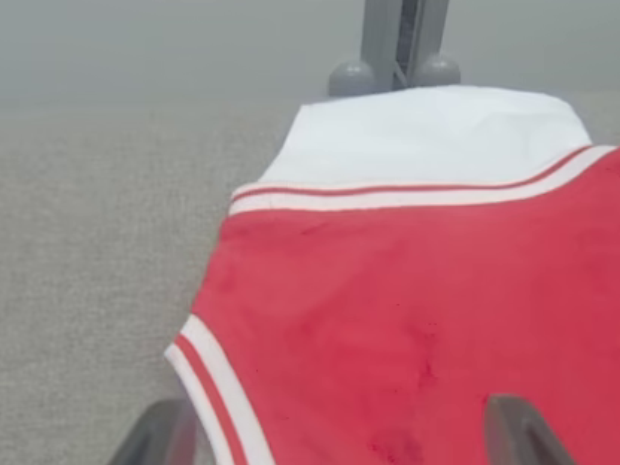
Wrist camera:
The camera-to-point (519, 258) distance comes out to 25.3 centimetres.
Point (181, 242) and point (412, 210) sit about 8.5 centimetres from each other.
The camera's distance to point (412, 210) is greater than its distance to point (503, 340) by 5.1 centimetres.
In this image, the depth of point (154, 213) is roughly 28.2 centimetres.
